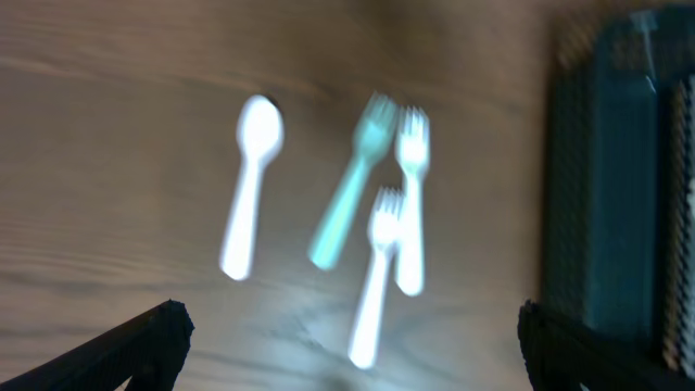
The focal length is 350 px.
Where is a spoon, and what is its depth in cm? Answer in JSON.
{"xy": [251, 185], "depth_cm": 32.1}
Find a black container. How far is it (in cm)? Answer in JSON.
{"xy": [619, 185], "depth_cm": 31.9}
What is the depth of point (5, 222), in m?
0.322
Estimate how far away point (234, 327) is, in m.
0.323
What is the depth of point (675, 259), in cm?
30.1
